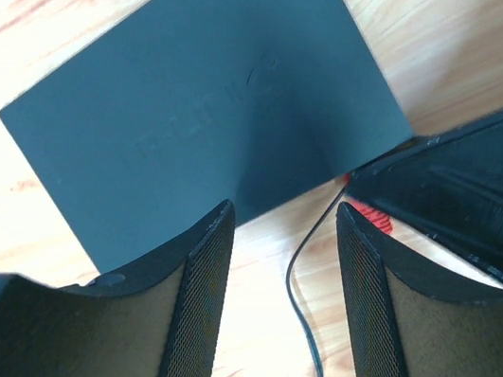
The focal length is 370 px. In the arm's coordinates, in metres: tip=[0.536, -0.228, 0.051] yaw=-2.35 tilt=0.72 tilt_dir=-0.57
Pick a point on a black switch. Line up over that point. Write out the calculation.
Black switch: pixel (490, 182)
Going straight down, the gripper lands at: (287, 207)
Error right in the picture: about 0.072 m
Error up in the picture: about 0.017 m
Picture right, in the arm's axes = (cos(yaw), sin(yaw)) = (cos(-2.35), sin(-2.35)) = (-0.703, -0.711)
Picture up, in the arm's axes = (-sin(yaw), cos(yaw)) = (0.711, -0.703)
Move = error right * picture right + error up * picture up = 0.072 * (-0.703, -0.711) + 0.017 * (0.711, -0.703) = (-0.039, -0.063) m
Target = tip + move = (0.536, -0.228) + (-0.039, -0.063) = (0.497, -0.291) m
Length of the move = sqrt((-0.039)^2 + (-0.063)^2) = 0.074 m
Lined up before the move (within 0.02 m)? 0.074 >= 0.02, so no
